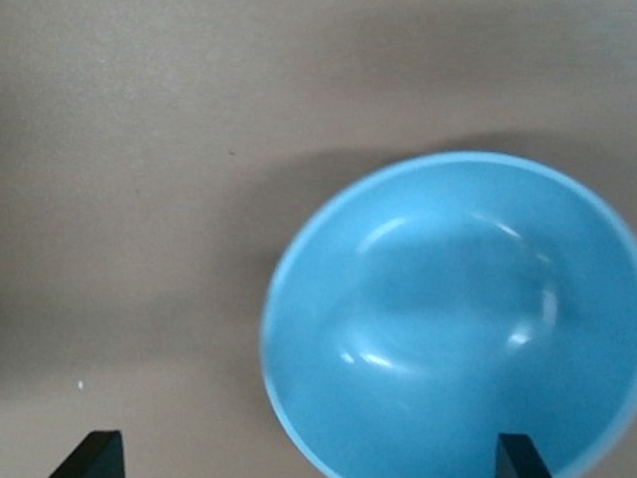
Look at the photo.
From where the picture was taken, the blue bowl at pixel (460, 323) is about 0.25 m away.
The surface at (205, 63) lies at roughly 0.23 m from the camera.
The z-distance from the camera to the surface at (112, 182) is 0.25 m.
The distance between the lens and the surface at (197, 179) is 0.25 m.
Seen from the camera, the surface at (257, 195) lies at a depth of 0.25 m.
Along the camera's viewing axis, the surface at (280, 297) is 0.22 m out.
